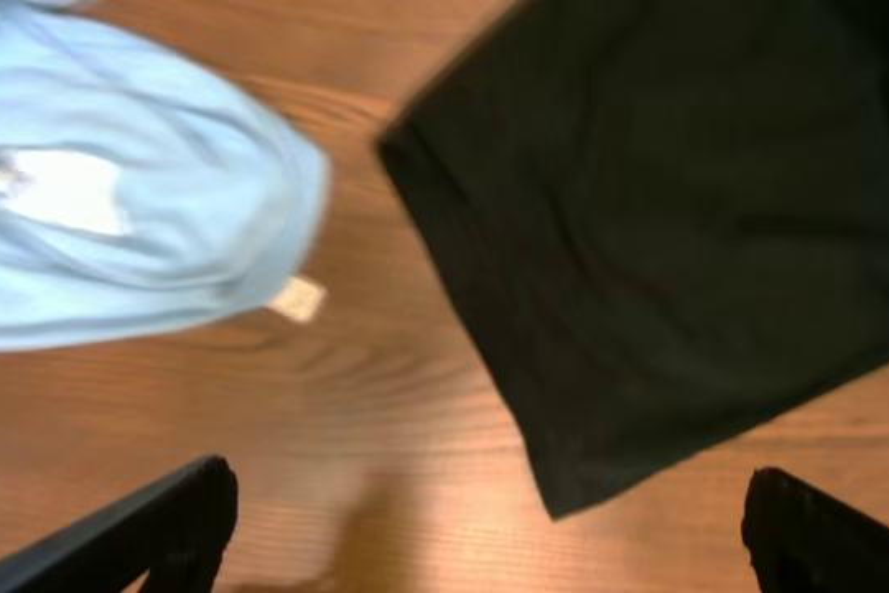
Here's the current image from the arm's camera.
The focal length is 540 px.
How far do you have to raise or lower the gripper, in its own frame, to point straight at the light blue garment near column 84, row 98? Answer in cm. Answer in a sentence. The up/down offset of the light blue garment near column 84, row 98 from the tool axis, in the end effector's frame, is 4.1 cm up.
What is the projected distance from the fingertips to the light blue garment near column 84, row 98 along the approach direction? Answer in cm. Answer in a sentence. In the gripper's forward direction, the gap from the tips to the light blue garment near column 84, row 98 measures 25.9 cm.
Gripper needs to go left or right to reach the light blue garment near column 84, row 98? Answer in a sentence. To grasp the light blue garment near column 84, row 98, the jaws have to slide left.
